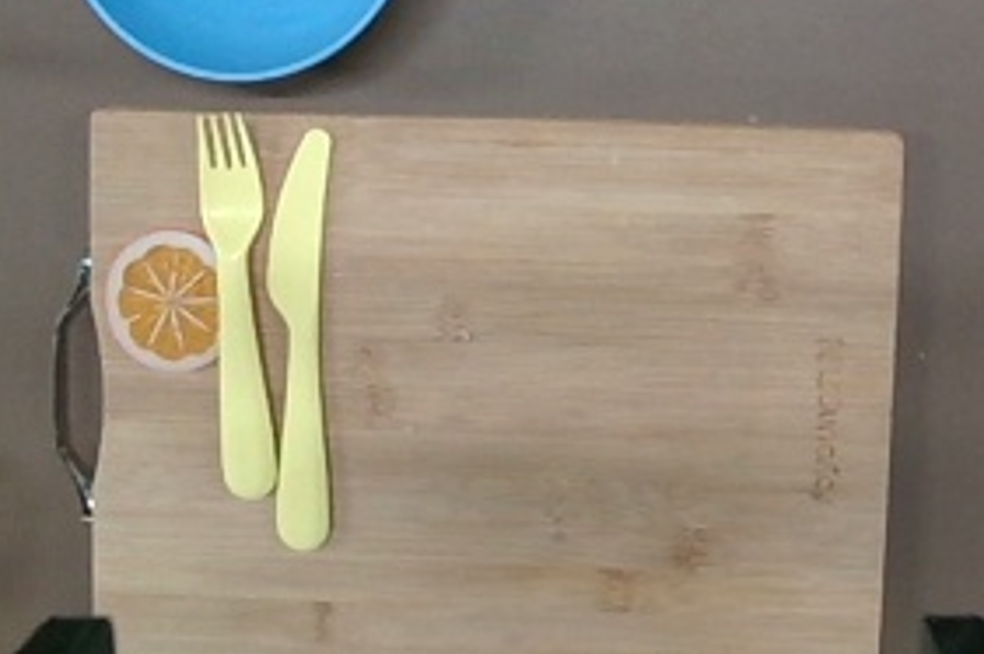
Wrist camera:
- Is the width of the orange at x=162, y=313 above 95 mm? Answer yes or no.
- No
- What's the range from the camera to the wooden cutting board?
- 555 mm
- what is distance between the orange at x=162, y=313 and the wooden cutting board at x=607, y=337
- 183 mm
